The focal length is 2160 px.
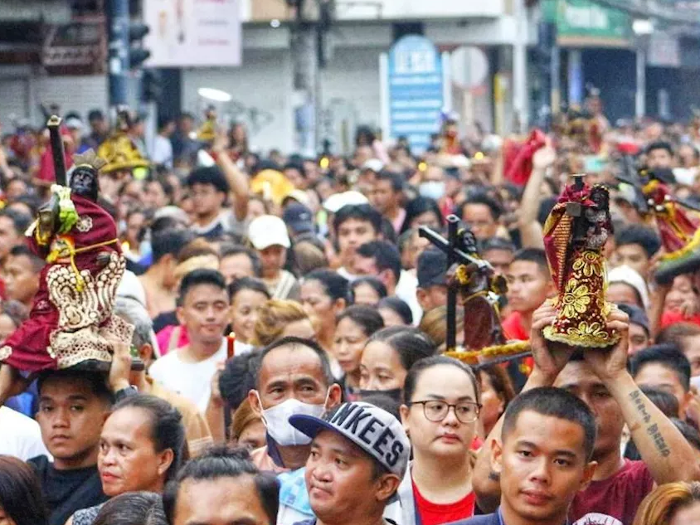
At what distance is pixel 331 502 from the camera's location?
20.0 ft

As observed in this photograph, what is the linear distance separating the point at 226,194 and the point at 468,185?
448 cm

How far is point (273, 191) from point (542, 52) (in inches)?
1187

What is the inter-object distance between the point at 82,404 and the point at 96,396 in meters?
0.07

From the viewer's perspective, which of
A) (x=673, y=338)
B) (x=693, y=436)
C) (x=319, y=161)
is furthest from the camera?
(x=319, y=161)

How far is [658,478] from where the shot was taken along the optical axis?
6.18 metres

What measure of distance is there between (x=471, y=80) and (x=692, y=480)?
24360mm

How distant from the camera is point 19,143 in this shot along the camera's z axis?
2400 cm

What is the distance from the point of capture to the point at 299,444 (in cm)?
736

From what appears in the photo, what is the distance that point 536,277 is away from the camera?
1035 centimetres

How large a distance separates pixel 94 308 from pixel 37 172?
1372 centimetres

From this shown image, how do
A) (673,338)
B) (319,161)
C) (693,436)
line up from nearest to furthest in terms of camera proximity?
(693,436), (673,338), (319,161)

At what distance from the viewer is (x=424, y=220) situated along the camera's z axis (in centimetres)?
1521

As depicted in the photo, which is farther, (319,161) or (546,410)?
(319,161)

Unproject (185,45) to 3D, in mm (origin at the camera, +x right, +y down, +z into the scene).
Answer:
(-2394, -3160, 31503)

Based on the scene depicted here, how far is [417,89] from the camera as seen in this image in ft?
98.0

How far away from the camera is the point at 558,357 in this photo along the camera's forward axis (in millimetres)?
5898

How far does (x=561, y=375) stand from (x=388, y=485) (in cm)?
59

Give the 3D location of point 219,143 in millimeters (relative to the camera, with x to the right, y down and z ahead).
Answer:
(-1056, -959, 17490)

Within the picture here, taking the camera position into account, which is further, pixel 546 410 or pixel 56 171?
pixel 56 171

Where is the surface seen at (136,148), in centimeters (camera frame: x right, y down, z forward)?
(-168, -90, 1708)

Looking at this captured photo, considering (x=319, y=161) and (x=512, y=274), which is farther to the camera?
(x=319, y=161)

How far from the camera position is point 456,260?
8.51 metres
